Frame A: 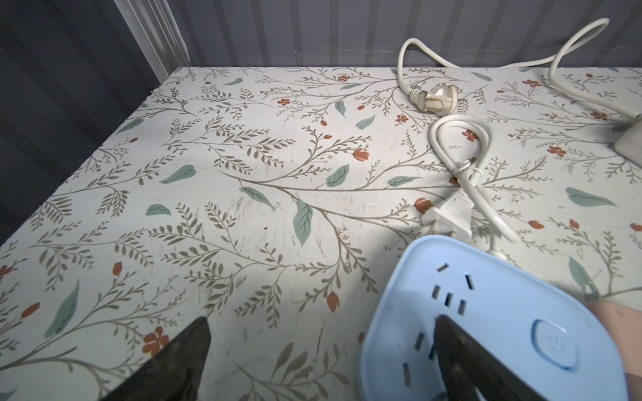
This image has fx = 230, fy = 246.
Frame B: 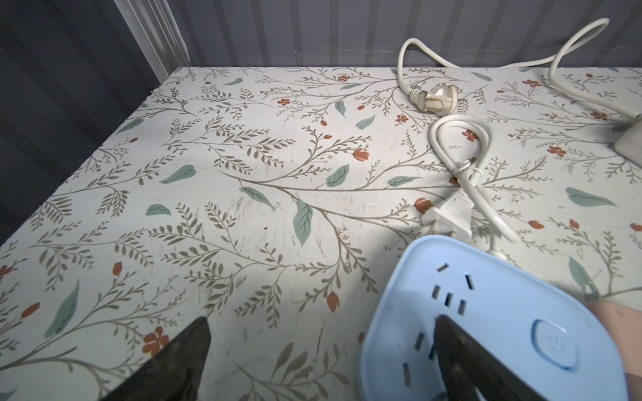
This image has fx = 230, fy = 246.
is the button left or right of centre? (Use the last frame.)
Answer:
right
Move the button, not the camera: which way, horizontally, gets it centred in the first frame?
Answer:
left
